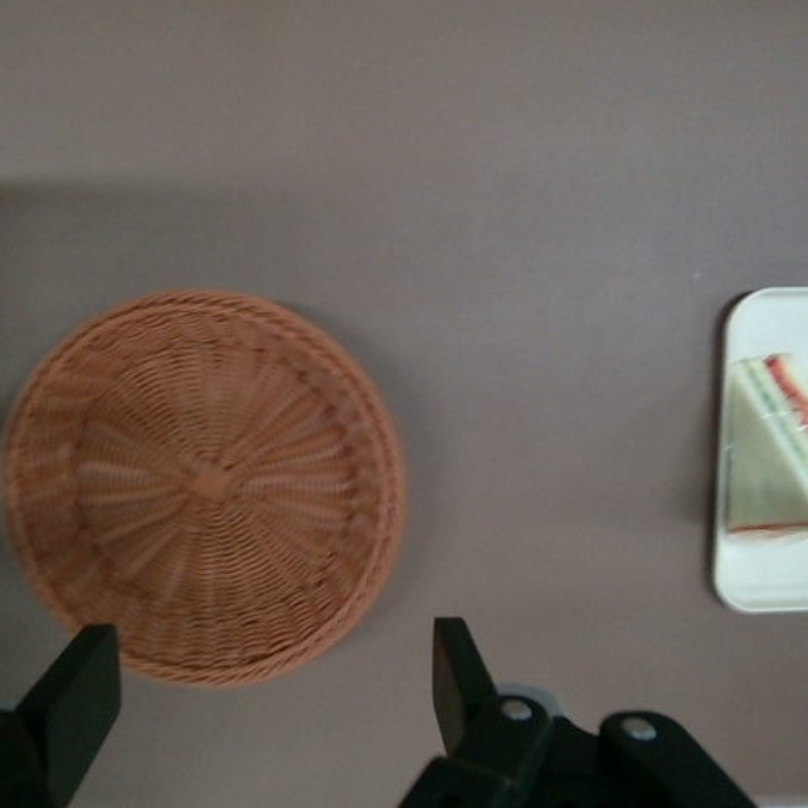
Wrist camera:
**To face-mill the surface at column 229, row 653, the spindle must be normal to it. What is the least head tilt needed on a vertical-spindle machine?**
48 degrees

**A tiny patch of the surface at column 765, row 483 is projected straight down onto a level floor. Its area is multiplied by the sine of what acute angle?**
84 degrees

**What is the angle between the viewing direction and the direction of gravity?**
7 degrees

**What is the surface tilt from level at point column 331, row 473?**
4 degrees

